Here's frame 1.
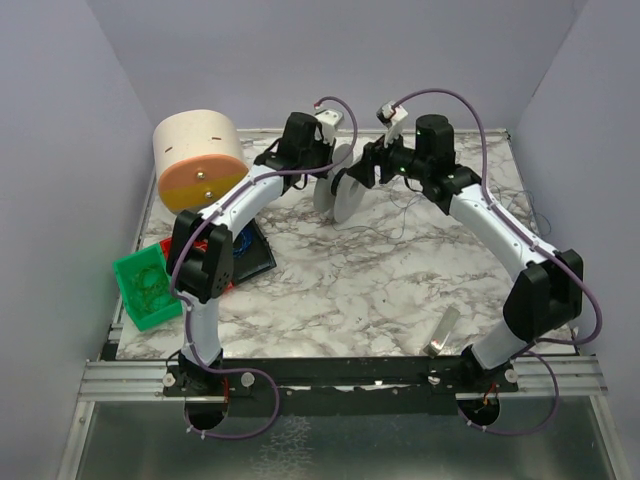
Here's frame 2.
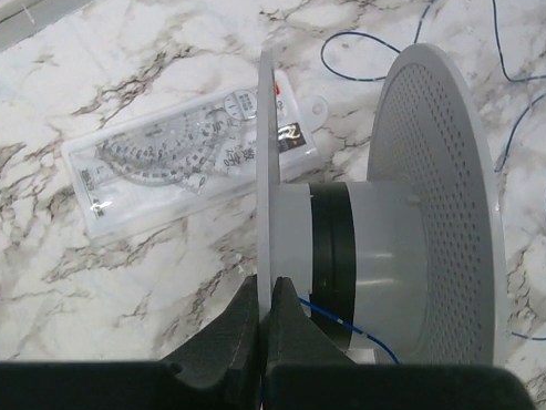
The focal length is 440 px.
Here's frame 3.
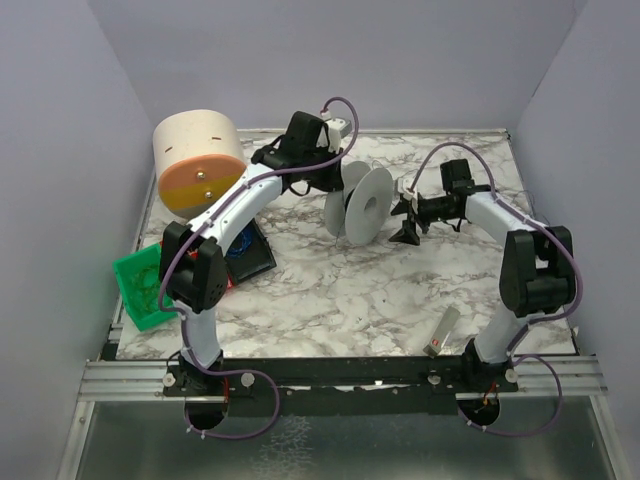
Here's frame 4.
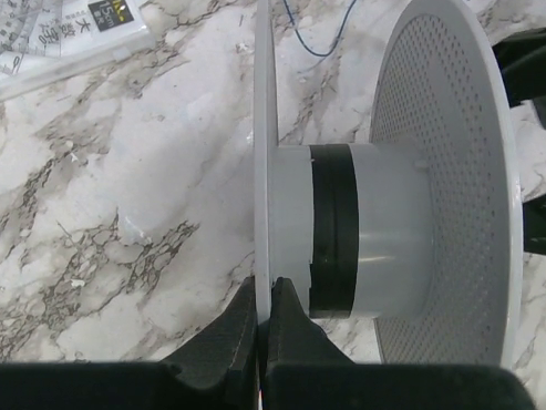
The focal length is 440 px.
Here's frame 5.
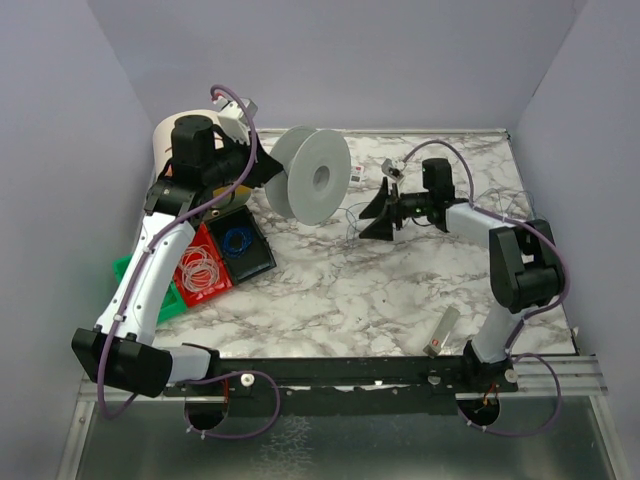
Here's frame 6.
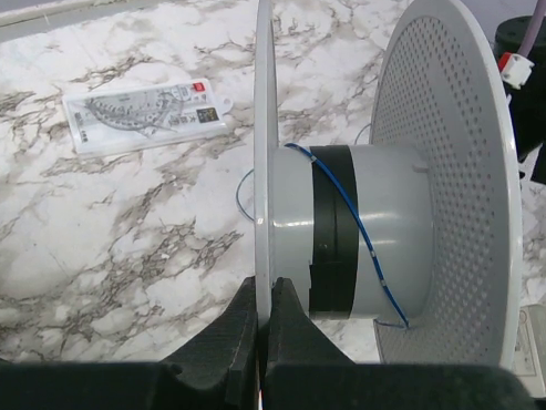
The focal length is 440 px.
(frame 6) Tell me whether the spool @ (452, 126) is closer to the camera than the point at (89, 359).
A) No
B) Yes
B

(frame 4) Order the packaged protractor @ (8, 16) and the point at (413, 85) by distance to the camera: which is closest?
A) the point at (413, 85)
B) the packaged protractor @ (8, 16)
A

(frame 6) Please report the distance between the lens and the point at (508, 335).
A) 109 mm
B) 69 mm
A

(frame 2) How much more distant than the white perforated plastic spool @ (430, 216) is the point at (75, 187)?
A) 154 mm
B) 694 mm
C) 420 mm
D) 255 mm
A

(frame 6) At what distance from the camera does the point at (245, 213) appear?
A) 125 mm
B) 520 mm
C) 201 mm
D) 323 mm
B

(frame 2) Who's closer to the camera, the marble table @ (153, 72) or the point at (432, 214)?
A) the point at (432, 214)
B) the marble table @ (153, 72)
A

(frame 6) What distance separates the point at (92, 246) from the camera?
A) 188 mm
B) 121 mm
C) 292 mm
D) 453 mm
D

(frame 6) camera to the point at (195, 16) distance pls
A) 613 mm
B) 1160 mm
A

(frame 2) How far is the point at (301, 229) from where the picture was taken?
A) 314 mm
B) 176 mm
B

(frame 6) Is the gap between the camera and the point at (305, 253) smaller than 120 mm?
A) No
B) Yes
A

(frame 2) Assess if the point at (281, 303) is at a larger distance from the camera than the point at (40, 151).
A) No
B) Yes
A

